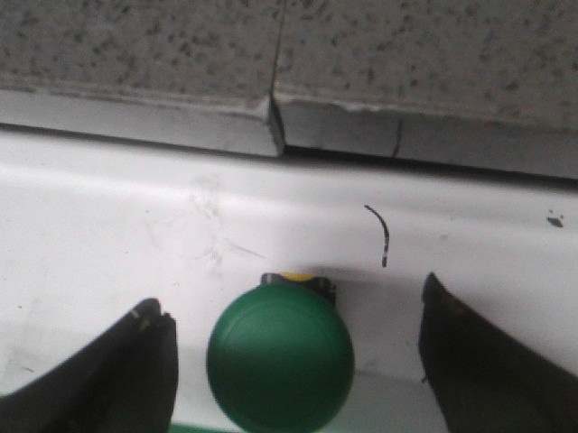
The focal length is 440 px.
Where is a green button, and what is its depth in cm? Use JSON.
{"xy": [280, 355], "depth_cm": 11.1}
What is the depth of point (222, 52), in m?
0.11
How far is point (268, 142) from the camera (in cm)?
12.4
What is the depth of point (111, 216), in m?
0.20
